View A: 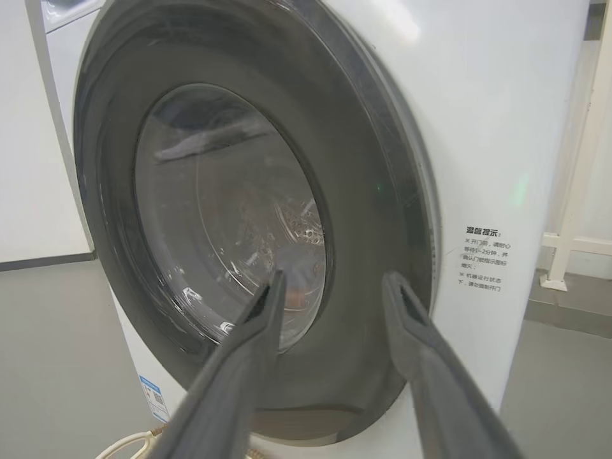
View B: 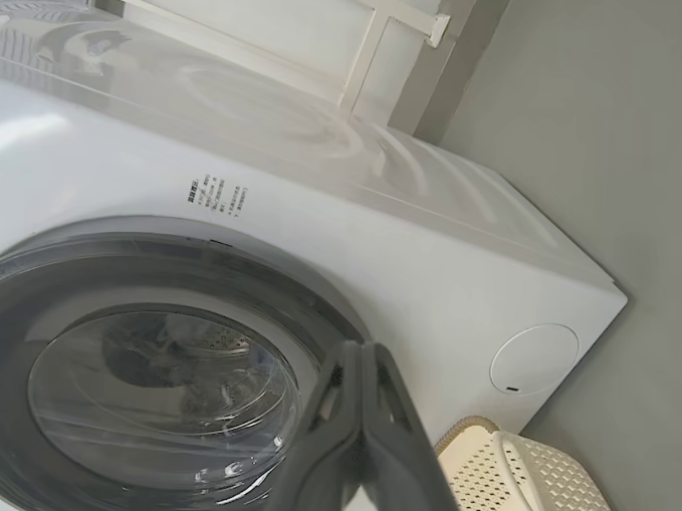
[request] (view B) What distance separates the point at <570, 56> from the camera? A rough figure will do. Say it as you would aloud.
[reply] thirty-one inches
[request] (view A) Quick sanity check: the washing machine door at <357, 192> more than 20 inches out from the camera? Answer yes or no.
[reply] no
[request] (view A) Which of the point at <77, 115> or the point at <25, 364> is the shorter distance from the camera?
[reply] the point at <77, 115>
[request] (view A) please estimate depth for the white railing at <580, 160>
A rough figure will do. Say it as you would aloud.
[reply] twenty-nine inches
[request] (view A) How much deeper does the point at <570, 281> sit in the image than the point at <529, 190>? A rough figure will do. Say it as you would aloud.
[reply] twenty-nine inches
